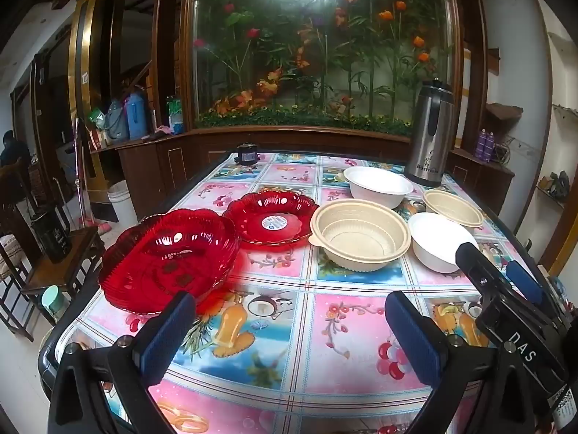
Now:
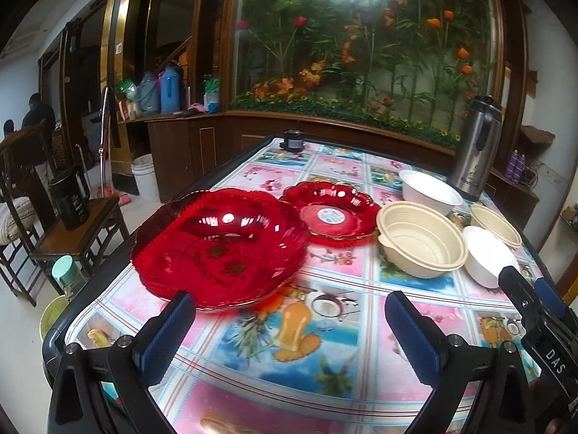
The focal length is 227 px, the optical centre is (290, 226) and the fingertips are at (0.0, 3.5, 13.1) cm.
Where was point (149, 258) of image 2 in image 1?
[116, 280]
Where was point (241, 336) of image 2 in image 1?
[187, 337]
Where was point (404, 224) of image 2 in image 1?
[348, 221]
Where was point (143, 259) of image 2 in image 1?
[110, 281]
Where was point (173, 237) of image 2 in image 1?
[135, 259]
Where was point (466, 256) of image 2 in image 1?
[408, 245]
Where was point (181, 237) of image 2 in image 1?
[142, 258]
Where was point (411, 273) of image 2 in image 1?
[349, 268]
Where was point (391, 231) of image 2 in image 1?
[332, 230]
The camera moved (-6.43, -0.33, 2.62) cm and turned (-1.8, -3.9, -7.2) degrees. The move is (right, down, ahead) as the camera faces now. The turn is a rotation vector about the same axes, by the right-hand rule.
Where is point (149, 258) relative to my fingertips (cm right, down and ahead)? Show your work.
Match in image 1: (116, 280)
Lens distortion: too large to triangulate
Depth ≈ 21.7 cm
Right of the camera ≈ -15.8 cm
Down from the camera ≈ 3.6 cm
From the fingertips = (right, down, depth) - fingertips = (-15.8, 3.6, 21.7) - (0.0, 3.5, 13.1) = (-15.8, 0.1, 8.6) cm
Between the fingers? no
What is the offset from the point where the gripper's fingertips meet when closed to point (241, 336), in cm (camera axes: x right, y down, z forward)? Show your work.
Match in image 1: (187, 337)
Lens distortion: too large to triangulate
Depth ≈ 18.6 cm
Right of the camera ≈ -4.5 cm
Down from the camera ≈ 10.0 cm
From the fingertips = (right, down, depth) - fingertips = (-4.5, 10.0, 18.6) - (0.0, 3.5, 13.1) = (-4.5, 6.5, 5.5) cm
Between the fingers? no
